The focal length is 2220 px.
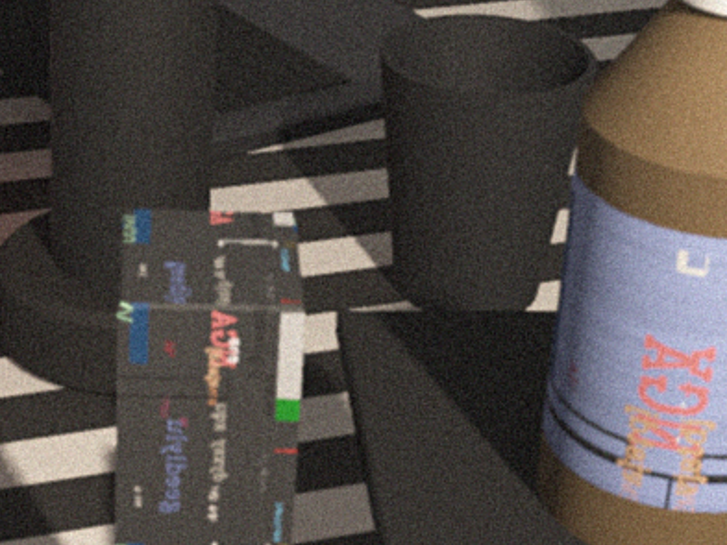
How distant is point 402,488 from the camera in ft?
1.610

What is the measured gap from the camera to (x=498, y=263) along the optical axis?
2.814ft

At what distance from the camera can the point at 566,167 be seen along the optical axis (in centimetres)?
85.5

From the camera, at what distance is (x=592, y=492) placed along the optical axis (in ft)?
1.546

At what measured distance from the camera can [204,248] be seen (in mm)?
489

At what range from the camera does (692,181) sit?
16.93 inches

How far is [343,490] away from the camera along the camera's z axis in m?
0.761

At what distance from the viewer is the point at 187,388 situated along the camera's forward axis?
18.70 inches

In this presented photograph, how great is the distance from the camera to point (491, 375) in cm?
53.7
